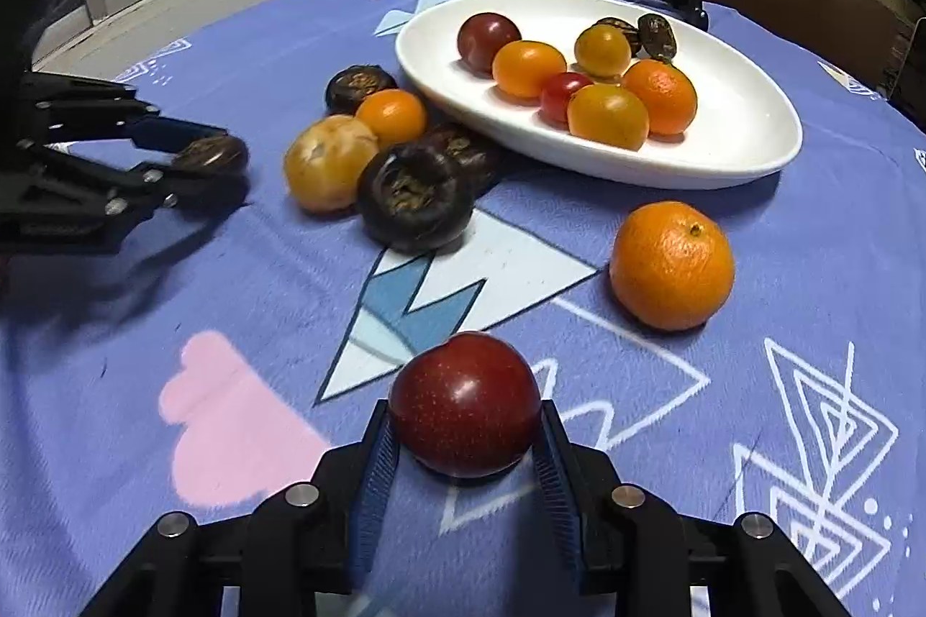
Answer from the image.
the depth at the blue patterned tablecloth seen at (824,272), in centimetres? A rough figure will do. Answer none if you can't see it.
17 centimetres

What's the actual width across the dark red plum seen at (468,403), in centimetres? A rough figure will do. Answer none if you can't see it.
4 centimetres

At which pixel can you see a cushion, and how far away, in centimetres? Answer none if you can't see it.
none

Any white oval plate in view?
Yes

